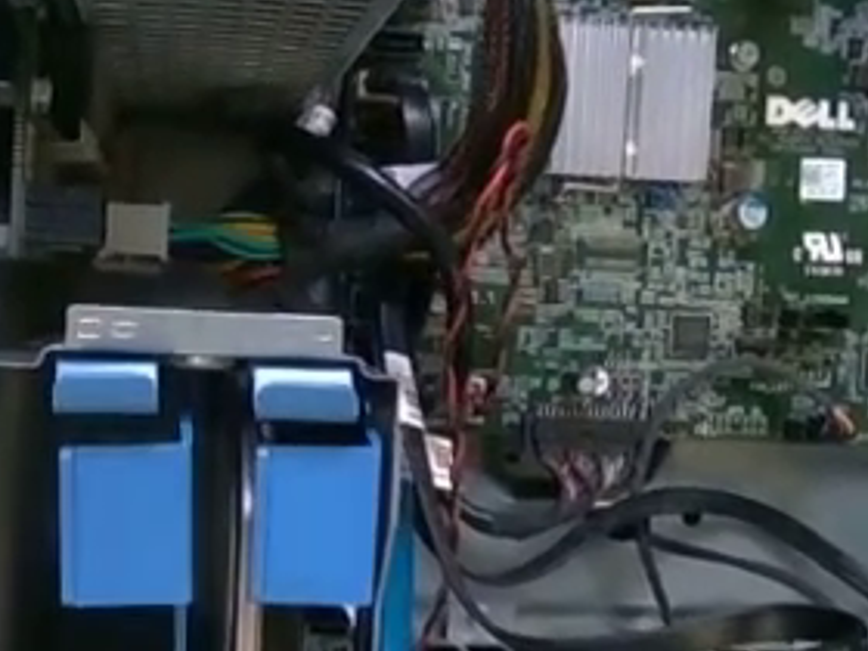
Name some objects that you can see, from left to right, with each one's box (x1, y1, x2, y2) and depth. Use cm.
black cable: [285, 127, 465, 291], 25.8 cm
silver heatsink: [549, 16, 719, 183], 32.9 cm
black cable: [632, 353, 837, 480], 34.5 cm

